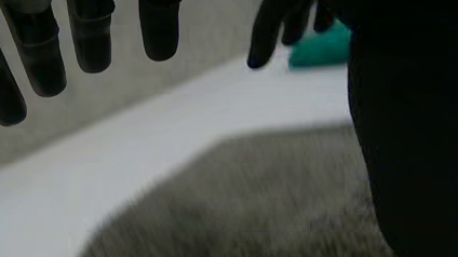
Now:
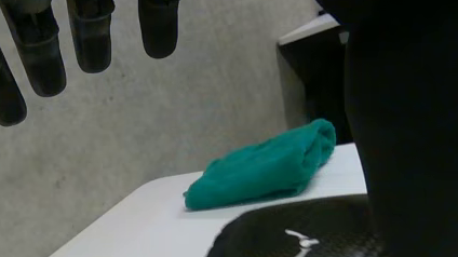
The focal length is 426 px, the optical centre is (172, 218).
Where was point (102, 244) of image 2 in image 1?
[189, 97]
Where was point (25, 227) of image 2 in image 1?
[116, 69]
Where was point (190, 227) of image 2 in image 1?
[287, 84]
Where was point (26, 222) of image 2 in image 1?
[118, 65]
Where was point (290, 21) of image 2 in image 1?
out of view
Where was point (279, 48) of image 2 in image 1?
out of view
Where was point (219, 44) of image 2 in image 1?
out of view
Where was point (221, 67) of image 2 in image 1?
out of view
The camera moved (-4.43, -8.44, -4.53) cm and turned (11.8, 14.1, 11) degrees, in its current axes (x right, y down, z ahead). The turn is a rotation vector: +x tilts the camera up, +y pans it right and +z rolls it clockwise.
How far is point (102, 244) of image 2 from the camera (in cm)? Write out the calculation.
In image 1: (189, 97)
Lens distortion: small
With the camera's turn undone = (189, 97) rotated by (-11.8, -14.1, -11) degrees = (69, 195)
Shift in y = 195 - 244 = -49 px
Pixels from centre = 195 - 218 = -23 px
Depth = (focal length * move down - pixels from centre * move ahead) / shift = (426 * (-8.44) - (-23) * (-4.53)) / (-49) = (-3595.44 - 104.19) / (-49) = -3699.63 / (-49) = 75.5 cm
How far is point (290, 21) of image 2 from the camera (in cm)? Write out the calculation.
In image 1: out of view, so can't triangulate
Depth by eye ~ 178.5 cm
